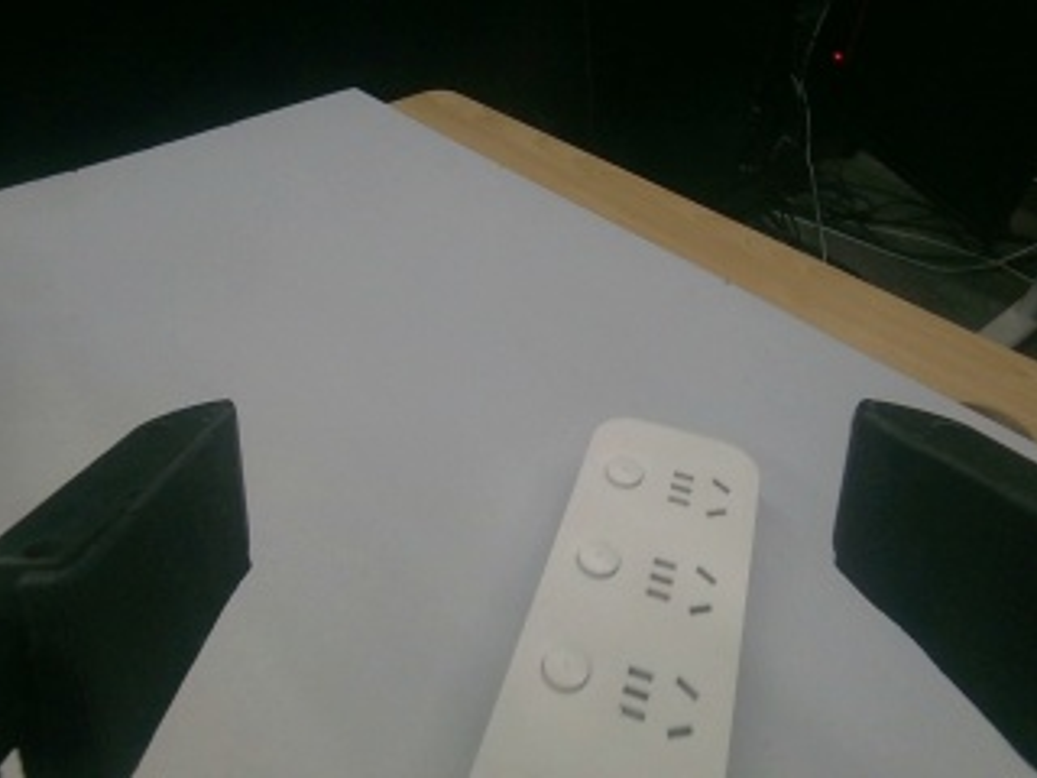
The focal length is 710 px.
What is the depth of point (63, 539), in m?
0.062
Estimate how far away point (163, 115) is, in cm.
60.2
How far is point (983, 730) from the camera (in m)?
0.234
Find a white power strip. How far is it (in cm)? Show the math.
Position in the image: (623, 624)
Opposite edges: (536, 595), (745, 621)
Apparent size = √((745 - 536)² + (621 - 595)²) = 211 px
Physical size ≈ 6.7 cm
Depth = focal length · physical size / apparent size = 710 · 6.7 / 211 = 22.5 cm
